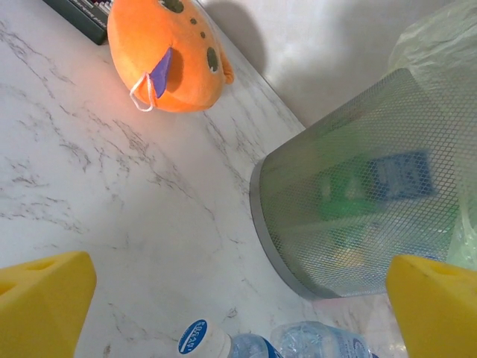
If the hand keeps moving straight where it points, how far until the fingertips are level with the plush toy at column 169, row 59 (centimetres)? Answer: 16.3 centimetres
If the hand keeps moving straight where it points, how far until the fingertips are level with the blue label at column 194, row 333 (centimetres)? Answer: 4.7 centimetres
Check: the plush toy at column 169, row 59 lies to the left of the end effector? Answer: yes
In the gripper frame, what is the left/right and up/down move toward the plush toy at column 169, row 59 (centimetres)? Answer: left 5.5 centimetres; up 4.3 centimetres
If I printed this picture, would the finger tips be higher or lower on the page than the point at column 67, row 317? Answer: higher
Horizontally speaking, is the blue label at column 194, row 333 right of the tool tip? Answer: no
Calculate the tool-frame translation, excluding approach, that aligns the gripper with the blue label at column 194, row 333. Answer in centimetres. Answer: left 3.0 centimetres; down 11.1 centimetres
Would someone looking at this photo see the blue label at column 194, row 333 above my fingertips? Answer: no
